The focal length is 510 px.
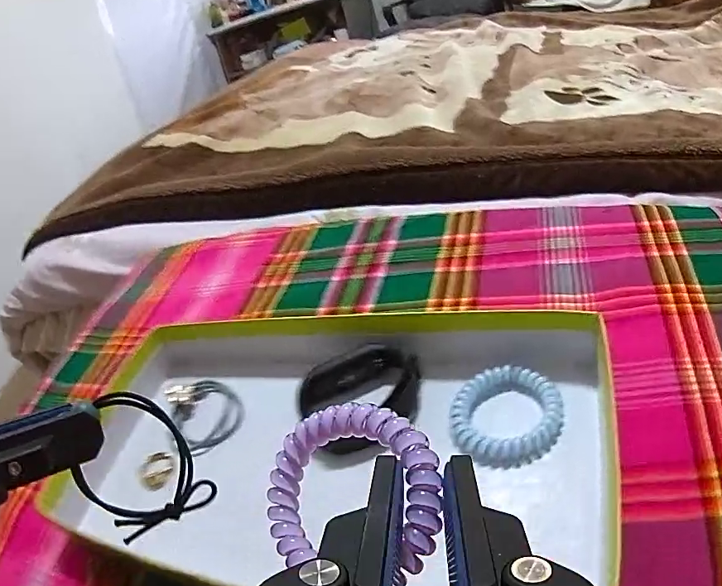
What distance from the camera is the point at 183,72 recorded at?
209.8 centimetres

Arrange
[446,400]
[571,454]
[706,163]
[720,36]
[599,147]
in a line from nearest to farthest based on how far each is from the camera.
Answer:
[571,454]
[446,400]
[706,163]
[599,147]
[720,36]

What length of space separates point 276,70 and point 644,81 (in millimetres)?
986

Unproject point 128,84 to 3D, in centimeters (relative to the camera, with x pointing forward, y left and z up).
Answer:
(179.7, 95.2, 85.4)

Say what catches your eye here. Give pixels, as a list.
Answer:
- purple spiral hair tie (290, 477)
- white tray (538, 534)

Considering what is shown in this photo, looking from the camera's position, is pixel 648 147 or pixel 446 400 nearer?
pixel 446 400

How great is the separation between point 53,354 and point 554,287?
2.599 ft

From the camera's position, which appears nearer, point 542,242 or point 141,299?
point 542,242

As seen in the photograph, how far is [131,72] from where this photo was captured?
70.76 inches

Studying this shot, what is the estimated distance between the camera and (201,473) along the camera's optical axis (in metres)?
0.252

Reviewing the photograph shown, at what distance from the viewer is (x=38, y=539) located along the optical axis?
0.241 meters

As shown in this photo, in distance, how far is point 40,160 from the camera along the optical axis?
142.9cm

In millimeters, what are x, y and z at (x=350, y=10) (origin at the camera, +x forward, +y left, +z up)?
(2171, 82, 1352)

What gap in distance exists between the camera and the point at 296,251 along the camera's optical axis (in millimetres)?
416

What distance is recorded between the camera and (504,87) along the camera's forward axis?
0.909 m

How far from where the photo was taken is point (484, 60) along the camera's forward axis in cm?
109.1

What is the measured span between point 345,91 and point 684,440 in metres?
0.982

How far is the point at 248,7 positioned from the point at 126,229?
209.6 centimetres
